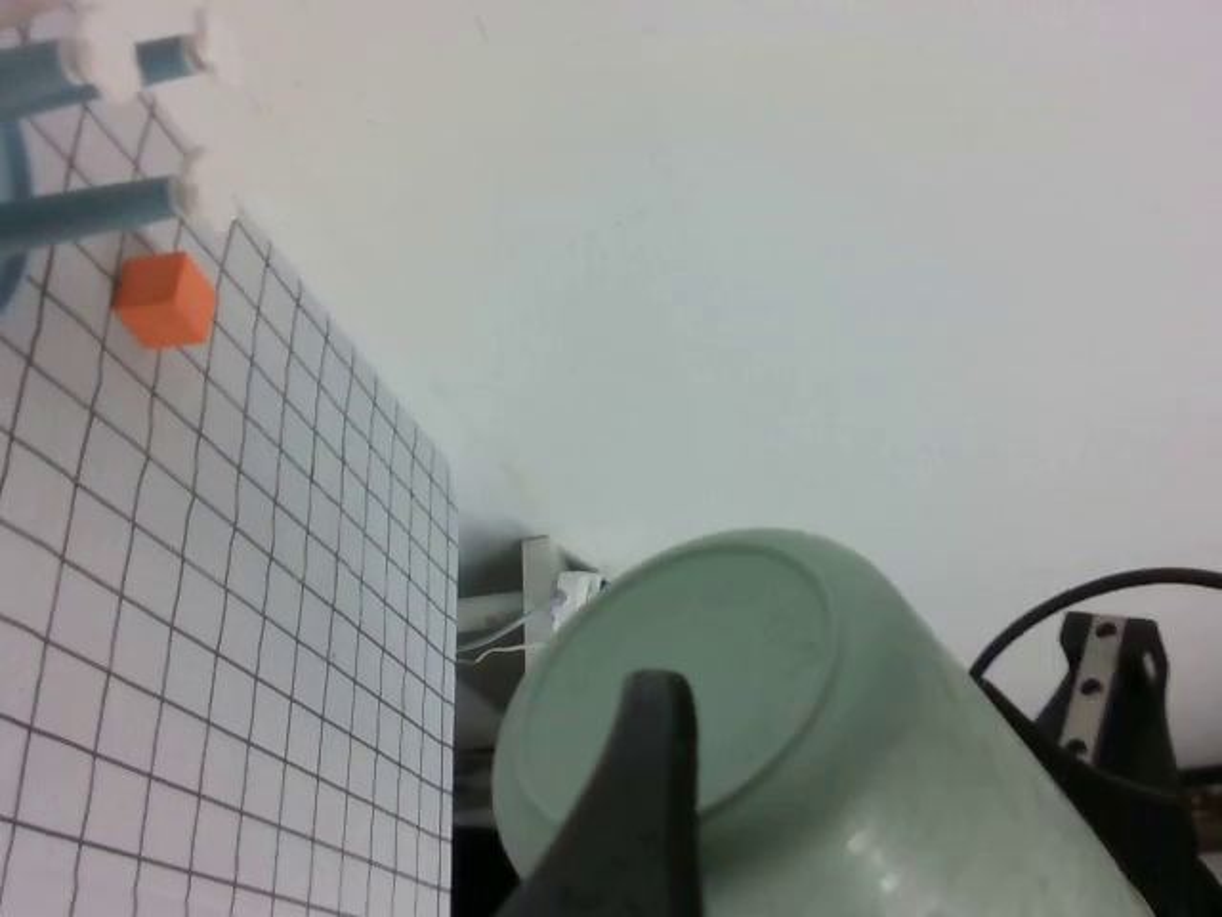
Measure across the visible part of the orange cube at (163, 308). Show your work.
Physical size ≈ 3.3 cm
Opposite edges: (163, 253), (163, 348)
Size in pixels = 348 − 253 = 95 px
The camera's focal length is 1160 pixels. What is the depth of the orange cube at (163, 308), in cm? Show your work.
Depth = focal length × physical size ÷ size in pixels = 1160 × 3.3 ÷ 95 = 40.3 cm
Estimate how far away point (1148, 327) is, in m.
0.654
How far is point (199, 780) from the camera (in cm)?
40.4
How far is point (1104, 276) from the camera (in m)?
0.620
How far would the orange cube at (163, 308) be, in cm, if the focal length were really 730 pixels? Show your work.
Depth = focal length × physical size ÷ size in pixels = 730 × 3.3 ÷ 95 = 25.4 cm
